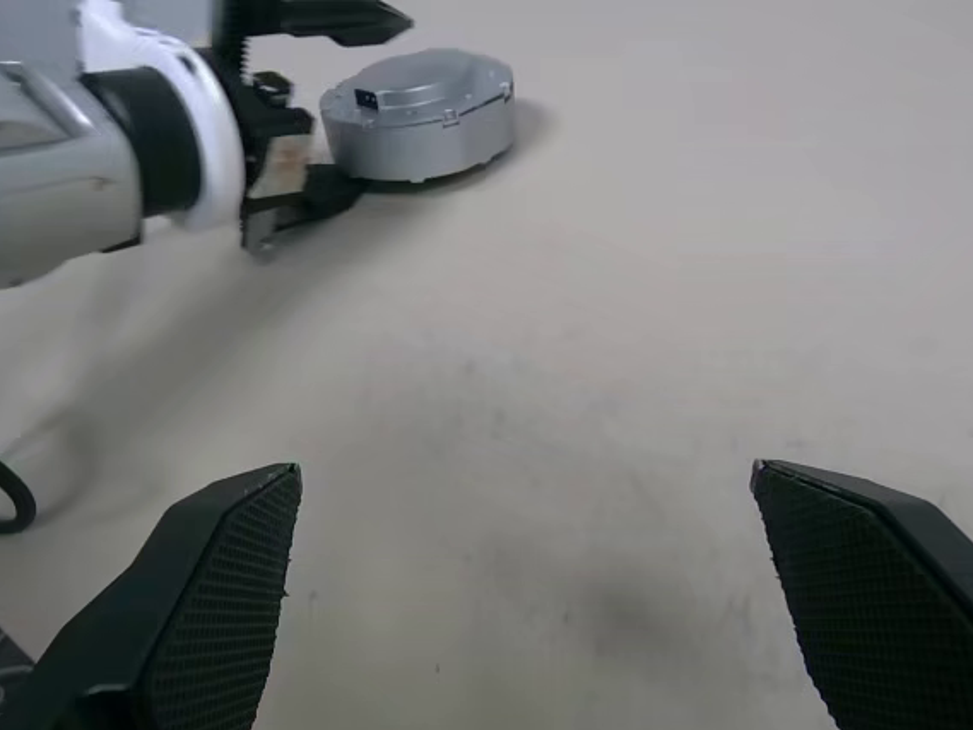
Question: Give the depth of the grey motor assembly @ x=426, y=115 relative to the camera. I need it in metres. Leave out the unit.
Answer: 0.289

